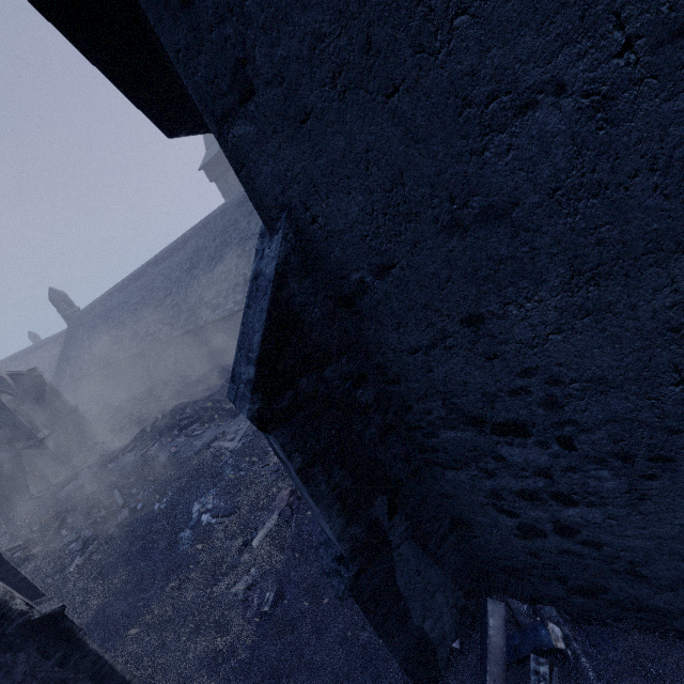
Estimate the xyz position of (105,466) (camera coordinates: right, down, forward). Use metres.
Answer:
(-10.88, 5.72, 15.72)

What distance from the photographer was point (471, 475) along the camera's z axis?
318 centimetres

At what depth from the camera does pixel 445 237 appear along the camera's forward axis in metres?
2.17

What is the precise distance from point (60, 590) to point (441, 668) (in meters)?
9.35

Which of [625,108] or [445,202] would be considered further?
[445,202]

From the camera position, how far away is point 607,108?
5.13ft

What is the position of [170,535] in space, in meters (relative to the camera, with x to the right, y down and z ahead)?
(-4.18, 4.72, 8.33)

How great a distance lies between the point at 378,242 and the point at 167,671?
693 centimetres

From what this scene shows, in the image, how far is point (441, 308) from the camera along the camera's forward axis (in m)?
2.43

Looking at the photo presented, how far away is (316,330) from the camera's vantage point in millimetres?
2674

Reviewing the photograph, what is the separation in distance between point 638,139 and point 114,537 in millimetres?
12565

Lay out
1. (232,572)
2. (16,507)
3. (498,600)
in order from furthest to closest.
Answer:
(16,507), (232,572), (498,600)

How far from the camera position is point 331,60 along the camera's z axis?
6.31 ft

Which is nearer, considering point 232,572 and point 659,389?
point 659,389

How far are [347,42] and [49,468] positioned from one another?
2271 centimetres

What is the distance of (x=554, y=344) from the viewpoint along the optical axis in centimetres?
222

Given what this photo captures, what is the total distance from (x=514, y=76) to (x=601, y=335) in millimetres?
1503

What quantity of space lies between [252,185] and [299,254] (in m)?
0.62

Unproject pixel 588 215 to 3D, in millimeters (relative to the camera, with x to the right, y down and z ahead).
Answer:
(1294, -665, 1797)

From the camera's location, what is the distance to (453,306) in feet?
7.82

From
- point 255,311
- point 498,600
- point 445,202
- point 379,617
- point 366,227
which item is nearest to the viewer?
point 445,202

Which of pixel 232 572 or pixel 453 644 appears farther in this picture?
pixel 232 572

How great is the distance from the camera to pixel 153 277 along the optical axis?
29969mm
